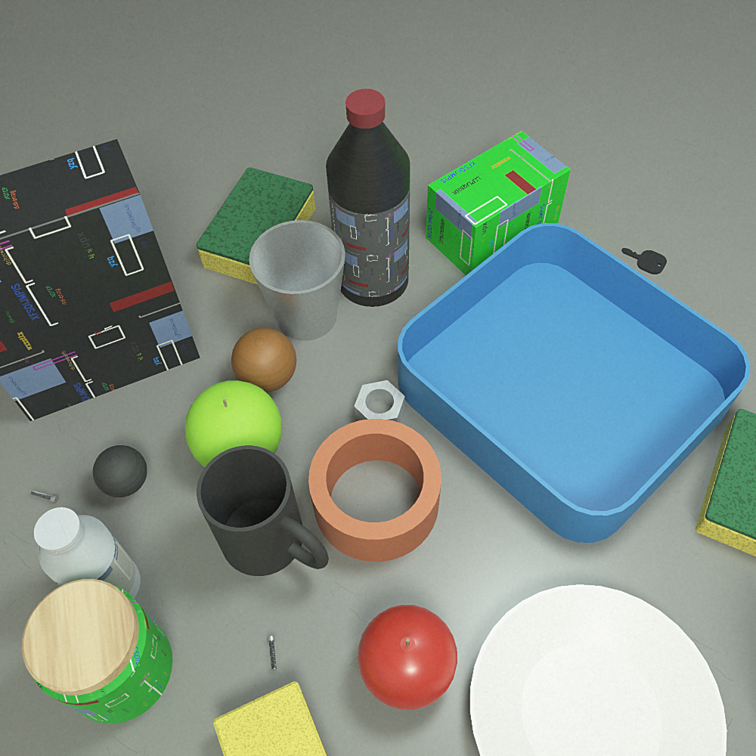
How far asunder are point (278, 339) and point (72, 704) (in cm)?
32.0

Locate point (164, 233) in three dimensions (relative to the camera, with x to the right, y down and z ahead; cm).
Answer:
(-21.8, -14.8, 84.9)

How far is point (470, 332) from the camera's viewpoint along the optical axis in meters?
0.77

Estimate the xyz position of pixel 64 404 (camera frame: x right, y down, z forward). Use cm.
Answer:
(-27.7, 2.4, 73.6)

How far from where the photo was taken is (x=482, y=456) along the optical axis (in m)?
0.68

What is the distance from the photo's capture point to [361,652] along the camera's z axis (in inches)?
22.69

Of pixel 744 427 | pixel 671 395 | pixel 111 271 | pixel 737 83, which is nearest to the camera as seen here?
pixel 111 271

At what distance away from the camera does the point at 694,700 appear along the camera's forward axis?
0.58 meters

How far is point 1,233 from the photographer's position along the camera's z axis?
57.0cm

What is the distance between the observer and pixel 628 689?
0.60 m

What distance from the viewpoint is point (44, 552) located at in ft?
1.85

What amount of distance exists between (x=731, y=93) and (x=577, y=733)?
72.3 cm

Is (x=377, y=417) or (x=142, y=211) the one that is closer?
(x=142, y=211)

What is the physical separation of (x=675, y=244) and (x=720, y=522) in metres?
0.31

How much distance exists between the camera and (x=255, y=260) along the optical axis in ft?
2.38

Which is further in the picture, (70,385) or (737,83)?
(737,83)

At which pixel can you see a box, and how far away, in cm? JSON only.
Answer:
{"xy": [82, 284], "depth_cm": 63.3}

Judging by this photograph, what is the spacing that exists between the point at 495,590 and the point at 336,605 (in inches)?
4.86

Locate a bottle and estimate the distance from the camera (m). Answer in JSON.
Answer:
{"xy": [82, 551], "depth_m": 0.566}
